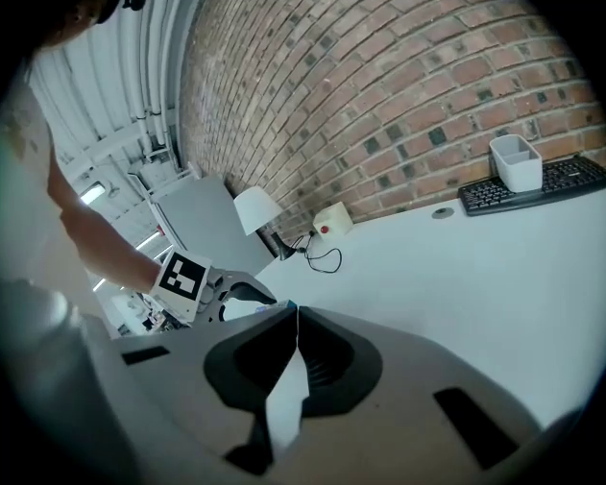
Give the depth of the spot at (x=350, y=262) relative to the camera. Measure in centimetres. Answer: I'd estimate 37.1 centimetres.
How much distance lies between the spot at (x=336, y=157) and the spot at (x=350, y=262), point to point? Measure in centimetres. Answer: Around 36.8 centimetres.
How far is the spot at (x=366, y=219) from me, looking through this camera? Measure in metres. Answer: Approximately 0.541 metres.
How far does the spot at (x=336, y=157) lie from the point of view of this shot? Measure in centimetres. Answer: I'd say 46.3 centimetres.
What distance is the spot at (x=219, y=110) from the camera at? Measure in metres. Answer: Somewhere near 0.631 metres.
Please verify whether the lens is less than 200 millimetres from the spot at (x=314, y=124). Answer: No.
